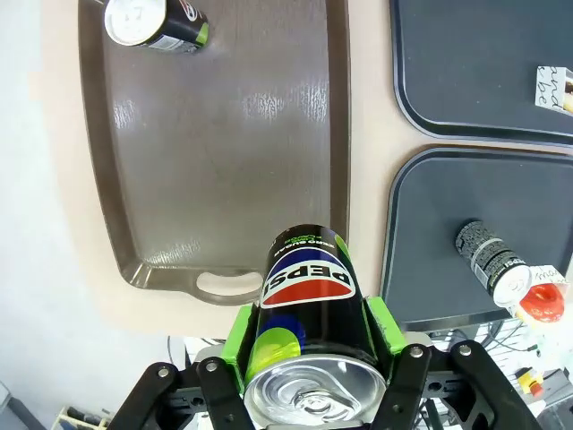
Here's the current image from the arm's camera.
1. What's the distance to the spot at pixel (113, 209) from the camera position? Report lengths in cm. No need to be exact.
Roughly 35 centimetres from the viewpoint.
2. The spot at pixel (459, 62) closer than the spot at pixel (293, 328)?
no
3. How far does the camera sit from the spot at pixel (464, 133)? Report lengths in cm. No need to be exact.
The spot at pixel (464, 133) sits about 32 centimetres away.
